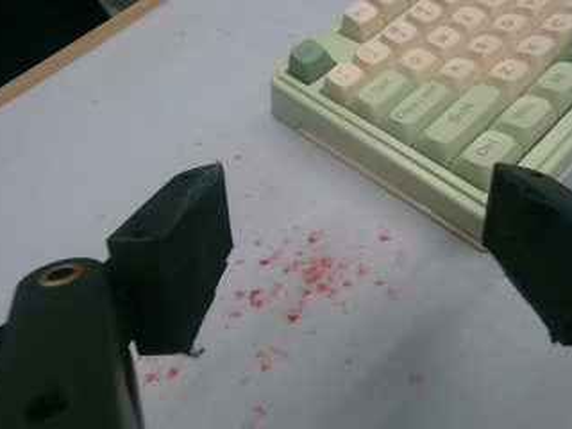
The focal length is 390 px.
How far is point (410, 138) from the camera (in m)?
0.160
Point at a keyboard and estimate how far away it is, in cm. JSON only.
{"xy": [438, 88], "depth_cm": 16.6}
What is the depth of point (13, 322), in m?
0.061
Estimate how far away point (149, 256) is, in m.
0.073
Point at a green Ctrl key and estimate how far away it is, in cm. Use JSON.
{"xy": [310, 61], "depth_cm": 18.8}
